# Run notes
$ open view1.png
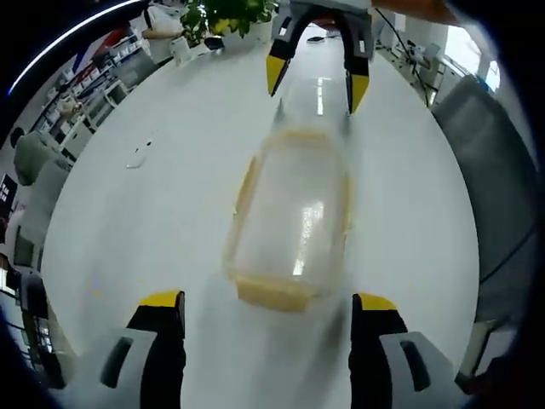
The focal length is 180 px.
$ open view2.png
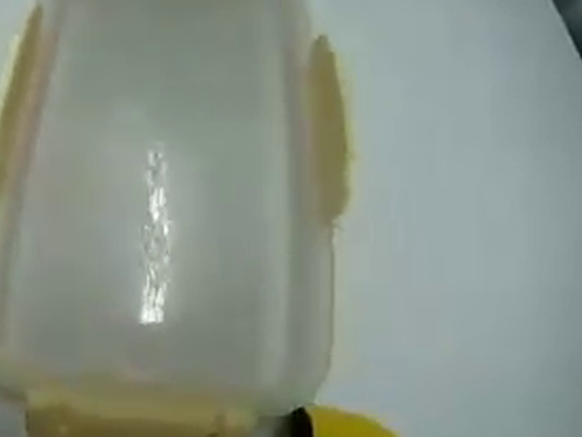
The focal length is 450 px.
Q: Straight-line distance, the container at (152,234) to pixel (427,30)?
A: 16.9 cm.
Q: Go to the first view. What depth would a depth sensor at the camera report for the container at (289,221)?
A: 17.8 cm.
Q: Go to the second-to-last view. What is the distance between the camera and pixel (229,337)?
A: 13.6 cm.
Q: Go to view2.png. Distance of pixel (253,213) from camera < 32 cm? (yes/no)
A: Yes.
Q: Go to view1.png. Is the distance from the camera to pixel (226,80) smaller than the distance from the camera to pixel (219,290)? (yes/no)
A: No.
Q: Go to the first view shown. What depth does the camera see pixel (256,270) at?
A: 16.1 cm.
